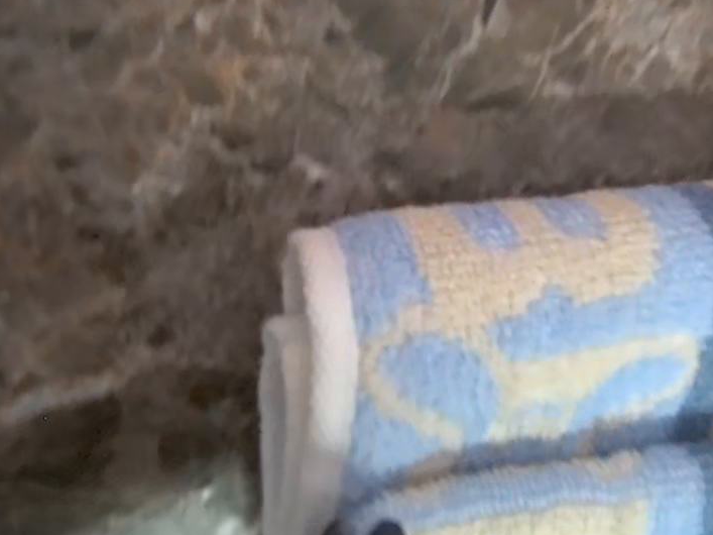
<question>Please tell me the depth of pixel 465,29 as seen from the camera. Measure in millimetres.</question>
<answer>117</answer>
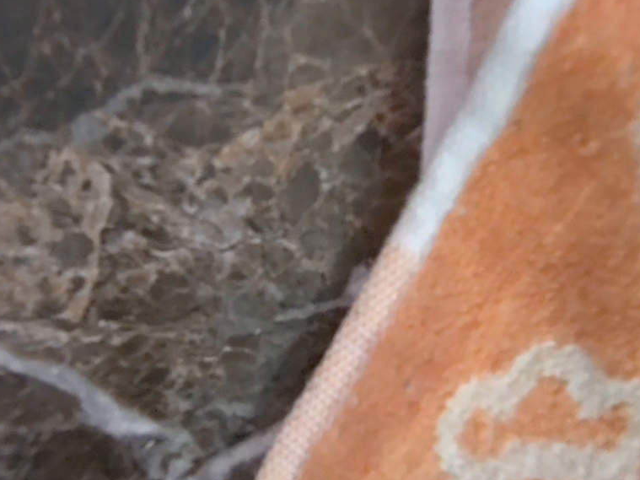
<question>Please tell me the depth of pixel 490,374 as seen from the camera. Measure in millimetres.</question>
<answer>94</answer>
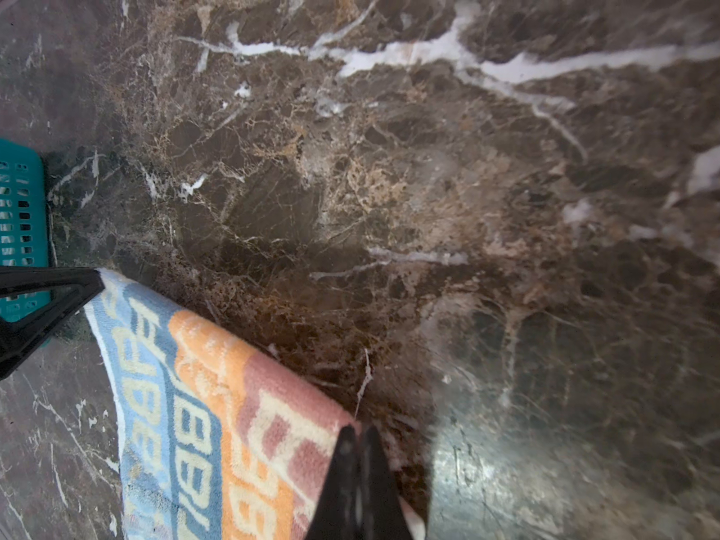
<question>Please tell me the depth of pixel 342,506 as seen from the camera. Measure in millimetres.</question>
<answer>63</answer>
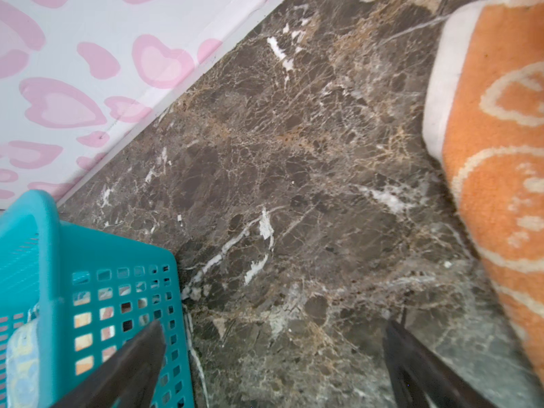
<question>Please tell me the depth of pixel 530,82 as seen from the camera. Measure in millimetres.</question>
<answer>105</answer>
